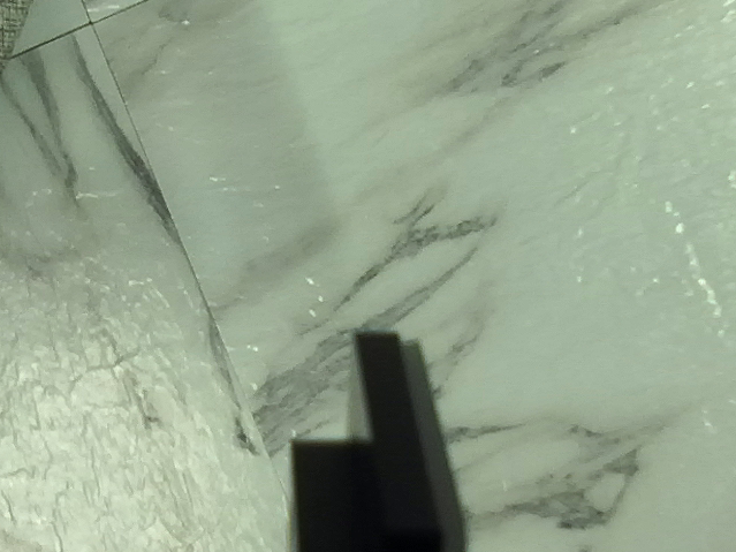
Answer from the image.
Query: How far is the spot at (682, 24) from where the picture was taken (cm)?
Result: 34.7 centimeters
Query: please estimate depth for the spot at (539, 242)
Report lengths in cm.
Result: 35.7 centimeters
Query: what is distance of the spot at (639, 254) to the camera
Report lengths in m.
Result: 0.357 meters
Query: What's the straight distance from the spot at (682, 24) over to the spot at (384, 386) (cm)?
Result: 24.6 centimeters
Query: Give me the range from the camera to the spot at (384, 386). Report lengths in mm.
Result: 127 millimeters
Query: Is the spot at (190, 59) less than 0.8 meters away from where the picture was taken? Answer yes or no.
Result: yes
